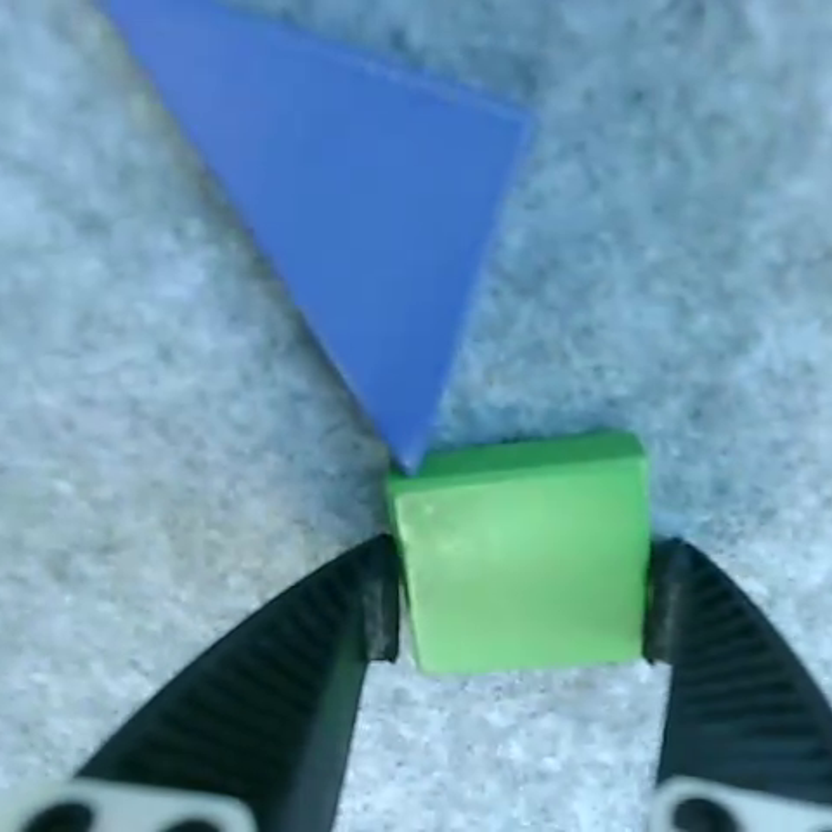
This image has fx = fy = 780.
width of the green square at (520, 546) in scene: 3 cm
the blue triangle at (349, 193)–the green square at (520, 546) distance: 5 cm
